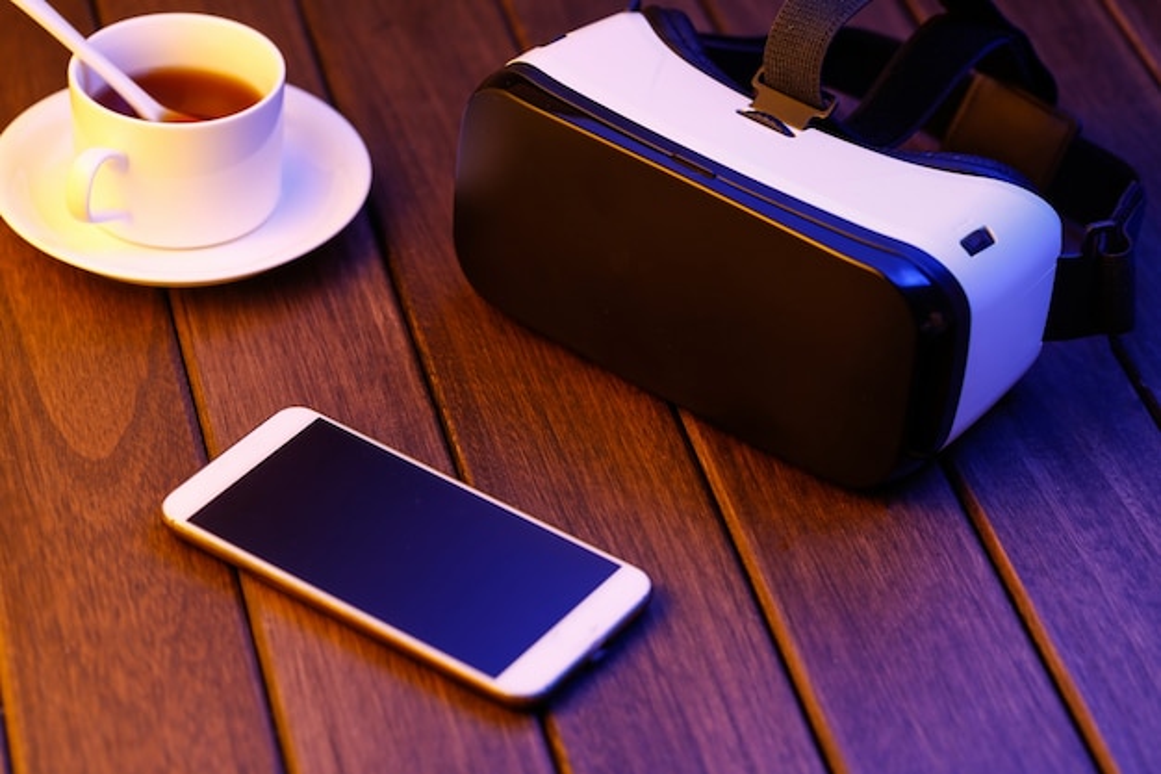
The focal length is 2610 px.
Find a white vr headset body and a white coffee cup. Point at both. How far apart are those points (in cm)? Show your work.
White vr headset body: pixel (750, 253), depth ≈ 84.7 cm
White coffee cup: pixel (178, 153), depth ≈ 89.1 cm
Offset in the image plane ≈ 19.5 cm
Depth offset = 89.1 - 84.7 = 4.4 cm
Distance = sqrt(offset in the image plane^2 + depth offset^2) = sqrt(19.5^2 + 4.4^2) = 20.0 cm
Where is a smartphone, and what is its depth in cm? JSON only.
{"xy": [407, 555], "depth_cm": 83.1}
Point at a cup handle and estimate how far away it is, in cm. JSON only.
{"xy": [88, 180], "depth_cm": 88.3}
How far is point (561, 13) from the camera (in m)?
1.071
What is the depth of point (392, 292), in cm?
94.0
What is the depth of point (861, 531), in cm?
87.1
